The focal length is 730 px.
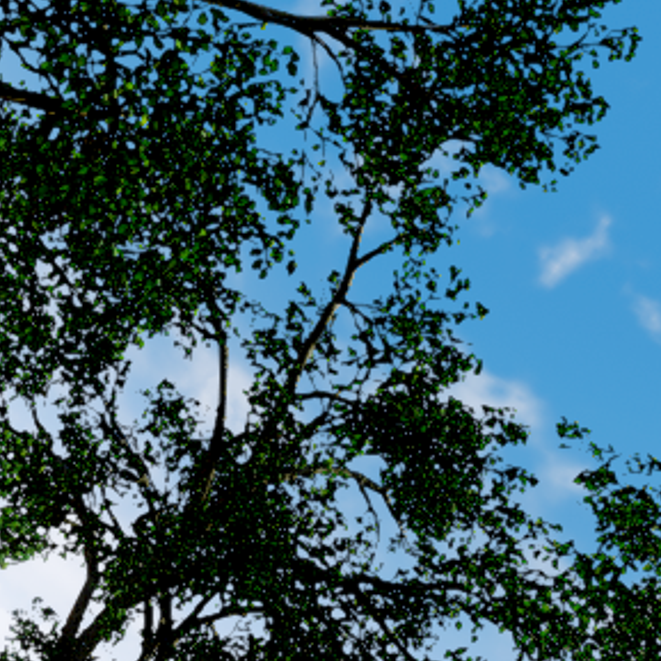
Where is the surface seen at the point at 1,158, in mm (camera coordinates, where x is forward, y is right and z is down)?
(11199, -4907, -2582)

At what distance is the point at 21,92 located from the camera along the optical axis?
28.1ft

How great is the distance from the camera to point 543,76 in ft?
34.3

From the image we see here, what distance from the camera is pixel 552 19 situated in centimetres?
1010

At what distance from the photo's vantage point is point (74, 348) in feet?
60.1

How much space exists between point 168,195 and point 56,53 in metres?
3.84

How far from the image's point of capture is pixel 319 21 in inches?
371

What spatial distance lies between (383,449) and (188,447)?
8.74 meters

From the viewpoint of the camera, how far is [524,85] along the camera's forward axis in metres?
10.2

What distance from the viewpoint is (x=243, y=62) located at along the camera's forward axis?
18.3 feet

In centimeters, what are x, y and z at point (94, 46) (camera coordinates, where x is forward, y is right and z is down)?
(609, -192, -233)

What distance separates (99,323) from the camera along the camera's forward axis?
61.8ft

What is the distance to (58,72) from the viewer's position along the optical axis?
20.7ft

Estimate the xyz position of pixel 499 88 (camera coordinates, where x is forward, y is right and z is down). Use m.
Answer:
(8.74, 2.06, -2.93)
